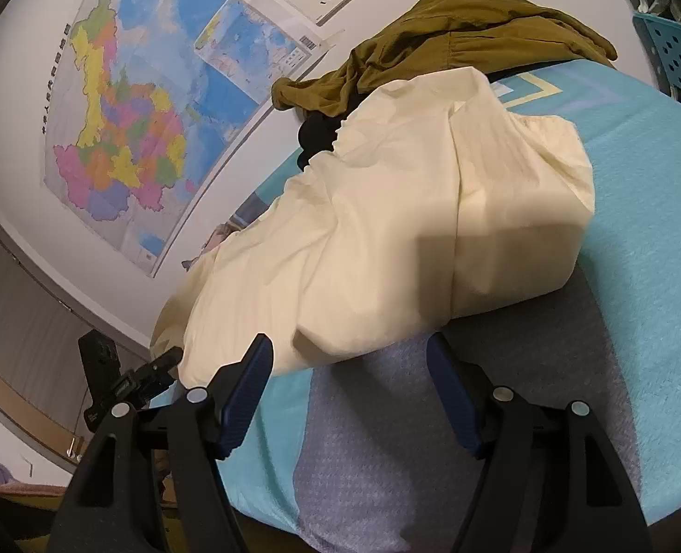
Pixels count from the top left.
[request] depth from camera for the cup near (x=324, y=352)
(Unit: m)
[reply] No cup in view
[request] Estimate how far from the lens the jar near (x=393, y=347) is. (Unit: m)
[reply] Not in view
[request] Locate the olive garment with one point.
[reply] (x=440, y=36)
